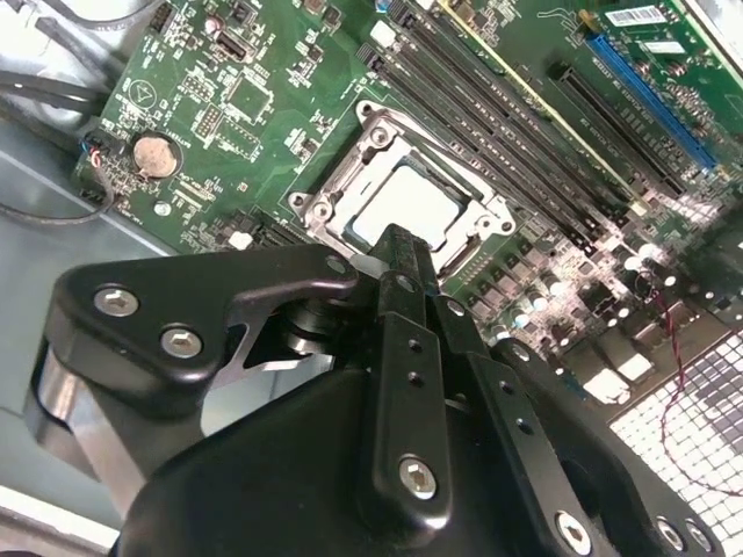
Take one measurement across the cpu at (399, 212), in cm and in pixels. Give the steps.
Physical size: about 4.3 cm
Opposite edges: (376, 193), (440, 244)
Size in the image = sqrt((440 - 376)^2 + (244 - 193)^2) = 82 px
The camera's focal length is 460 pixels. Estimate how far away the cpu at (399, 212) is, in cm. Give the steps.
Distance = focal length * physical size / size in the image = 460 * 4.3 / 82 = 24.1 cm
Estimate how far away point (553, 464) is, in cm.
7.7
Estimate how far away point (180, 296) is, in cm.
7.8
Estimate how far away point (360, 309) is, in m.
0.113
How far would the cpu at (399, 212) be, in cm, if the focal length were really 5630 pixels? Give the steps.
Distance = focal length * physical size / size in the image = 5630 * 4.3 / 82 = 295.2 cm
